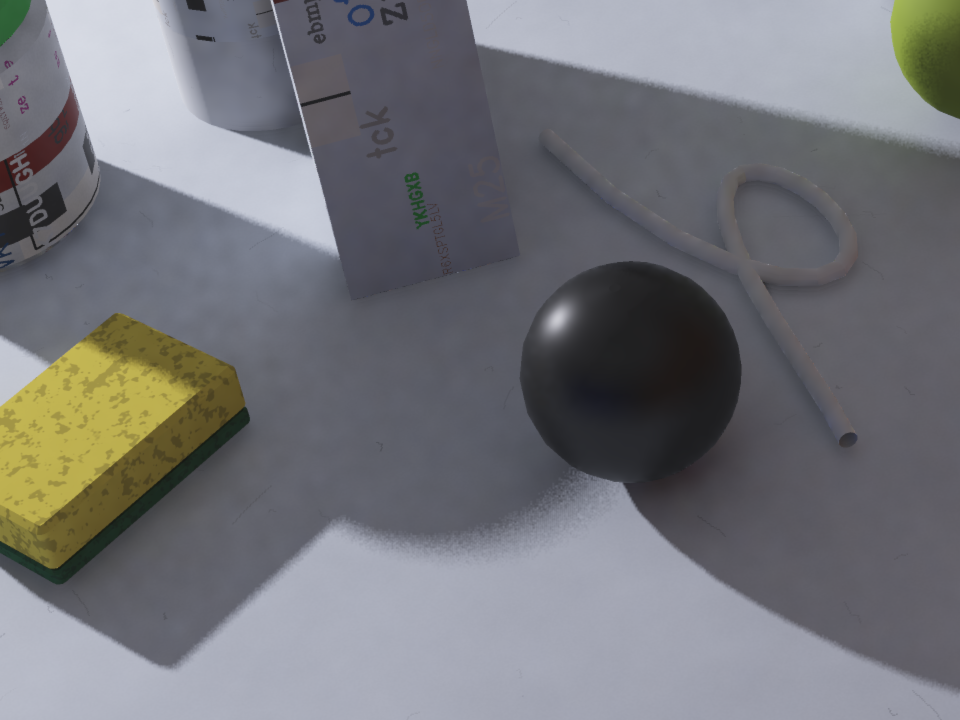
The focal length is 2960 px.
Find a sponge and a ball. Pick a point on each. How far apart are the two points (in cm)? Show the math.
Sponge: at (107, 441), depth ≈ 92.2 cm
Ball: at (630, 372), depth ≈ 85.8 cm
Difference across the image ≈ 16.1 cm
Depth difference = 92.2 − 85.8 = 6.4 cm
Straight-line distance = √(difference across the image² + depth difference²) = √(16.1² + 6.4²) = 17.3 cm
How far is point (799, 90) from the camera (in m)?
1.038
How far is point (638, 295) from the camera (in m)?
0.867
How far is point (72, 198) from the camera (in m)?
1.036
